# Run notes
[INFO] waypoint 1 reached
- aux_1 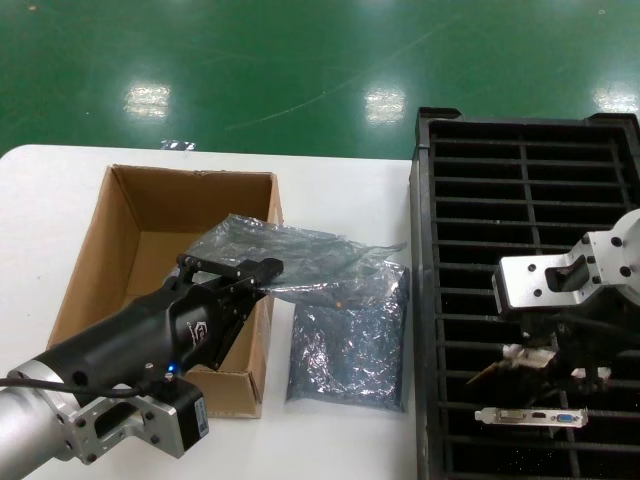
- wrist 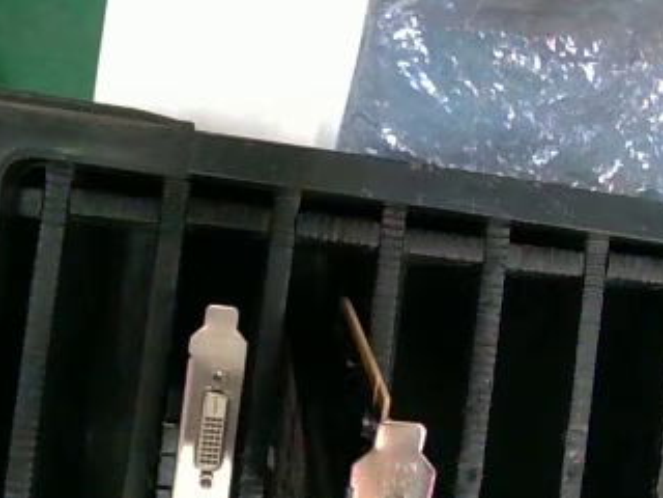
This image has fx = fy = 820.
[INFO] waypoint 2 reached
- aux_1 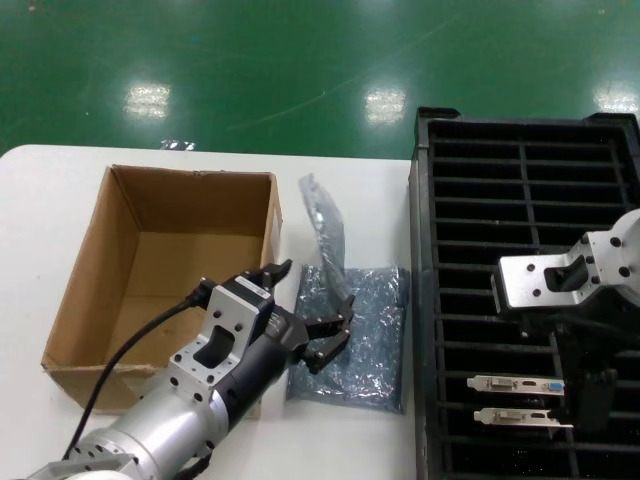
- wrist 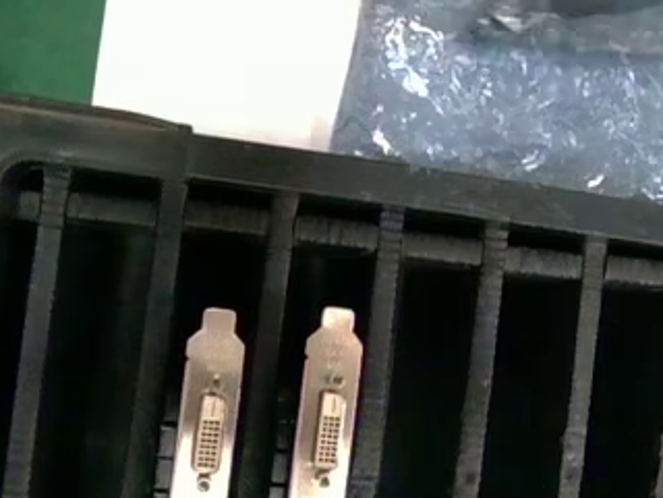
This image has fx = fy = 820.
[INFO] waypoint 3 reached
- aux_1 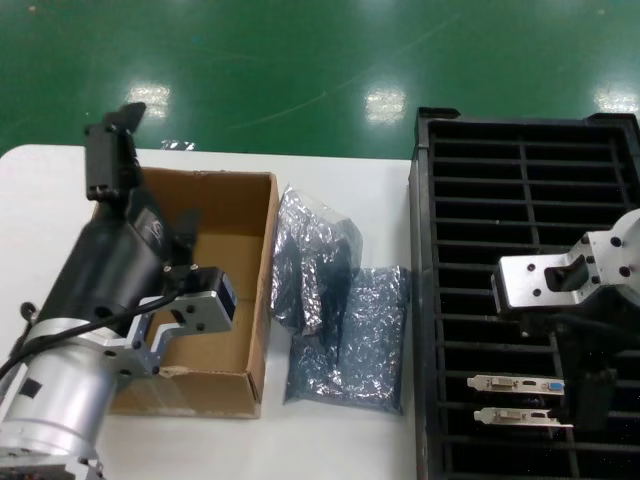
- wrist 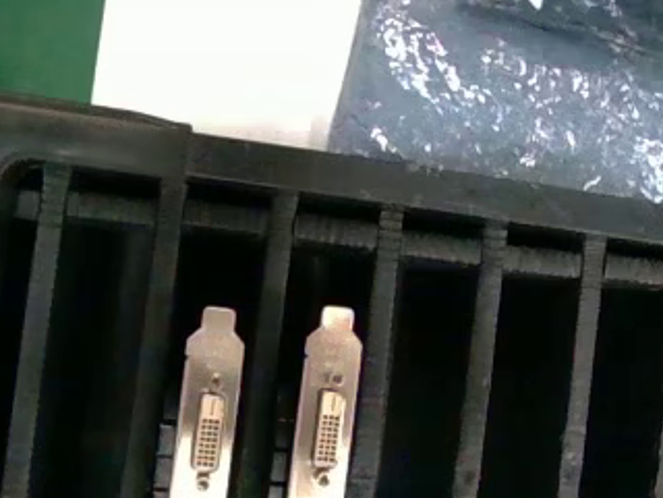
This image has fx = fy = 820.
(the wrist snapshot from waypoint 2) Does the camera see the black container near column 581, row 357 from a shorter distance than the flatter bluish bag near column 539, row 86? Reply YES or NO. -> YES
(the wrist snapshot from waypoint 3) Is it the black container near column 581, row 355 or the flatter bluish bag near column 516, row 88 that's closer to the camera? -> Comparing the black container near column 581, row 355 and the flatter bluish bag near column 516, row 88, the smaller distance from the camera belongs to the black container.
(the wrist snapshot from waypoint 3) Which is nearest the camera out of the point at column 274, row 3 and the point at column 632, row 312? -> Of the point at column 274, row 3 and the point at column 632, row 312, the one in front from the camera's view is the point at column 632, row 312.
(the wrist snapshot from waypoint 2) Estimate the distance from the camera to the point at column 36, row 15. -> The point at column 36, row 15 appears at a camera distance of 103.9 centimeters.
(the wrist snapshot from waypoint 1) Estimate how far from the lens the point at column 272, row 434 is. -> The camera is separated from the point at column 272, row 434 by 27.1 centimeters.
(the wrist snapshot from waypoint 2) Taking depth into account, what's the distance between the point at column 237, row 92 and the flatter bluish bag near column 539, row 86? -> Straight-line distance, the point at column 237, row 92 to the flatter bluish bag near column 539, row 86: 15.4 centimeters.
